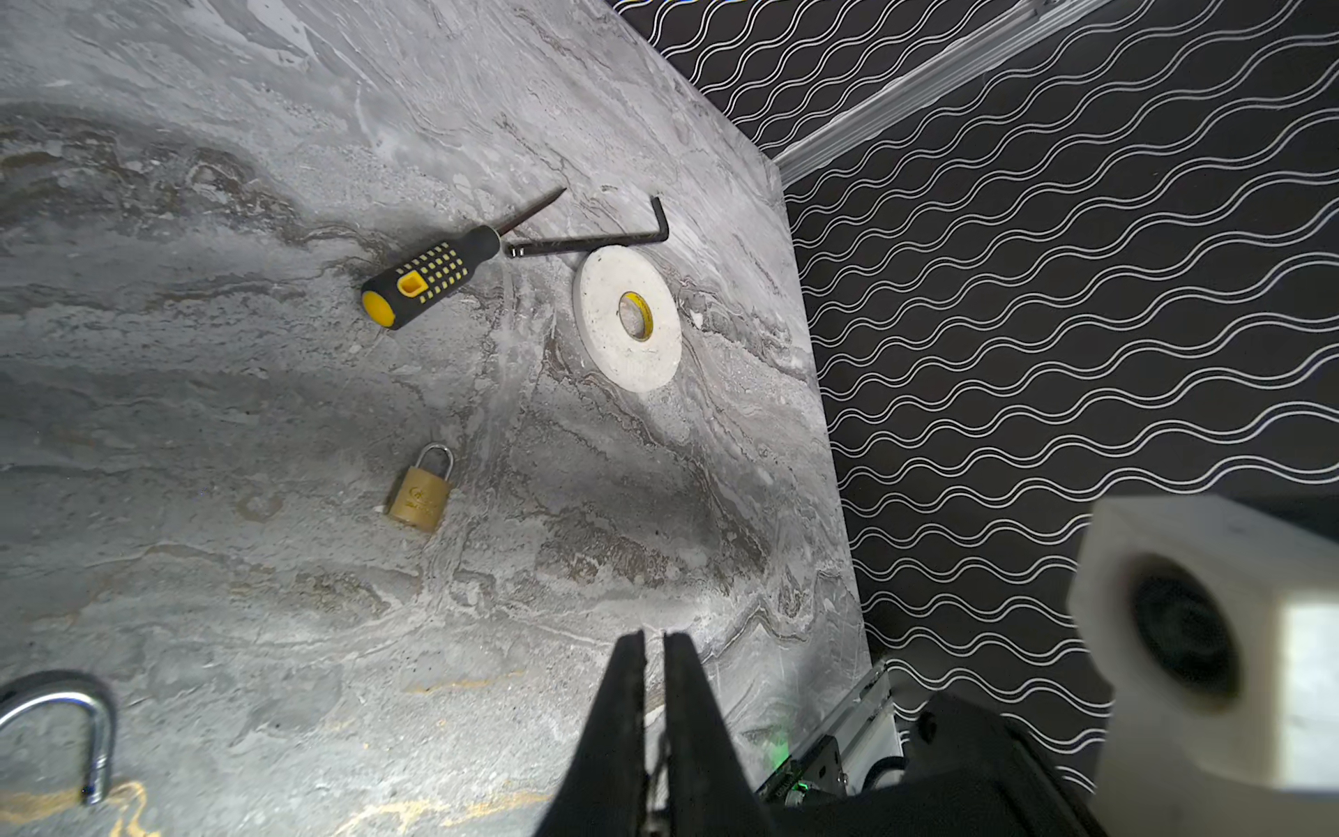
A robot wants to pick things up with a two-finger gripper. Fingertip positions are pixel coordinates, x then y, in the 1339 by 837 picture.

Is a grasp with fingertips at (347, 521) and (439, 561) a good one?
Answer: No

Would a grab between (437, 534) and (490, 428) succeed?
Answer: No

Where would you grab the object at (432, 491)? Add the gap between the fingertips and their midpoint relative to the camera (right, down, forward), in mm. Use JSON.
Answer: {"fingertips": [[381, 465], [462, 503]], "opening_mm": 46, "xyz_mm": [-122, 46, 245]}

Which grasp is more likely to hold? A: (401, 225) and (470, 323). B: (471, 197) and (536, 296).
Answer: A

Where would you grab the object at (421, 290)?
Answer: [[408, 239], [462, 312]]

